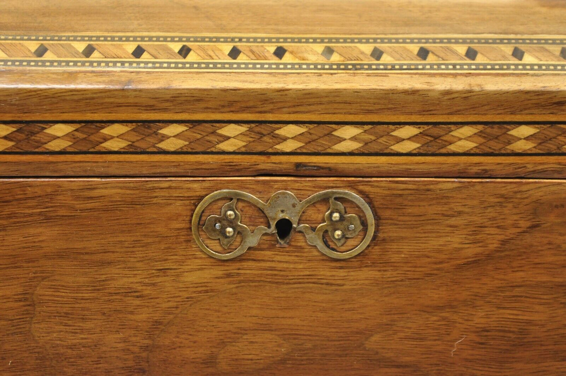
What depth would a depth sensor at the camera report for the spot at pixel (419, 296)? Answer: ~12.0 inches
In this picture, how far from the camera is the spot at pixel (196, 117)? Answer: ~11.2 inches
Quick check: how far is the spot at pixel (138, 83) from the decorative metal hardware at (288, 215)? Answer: ~2.8 inches
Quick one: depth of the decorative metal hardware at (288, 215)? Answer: ~11.7 inches
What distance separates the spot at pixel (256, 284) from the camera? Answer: ~11.9 inches
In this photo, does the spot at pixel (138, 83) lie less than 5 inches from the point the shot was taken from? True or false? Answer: false
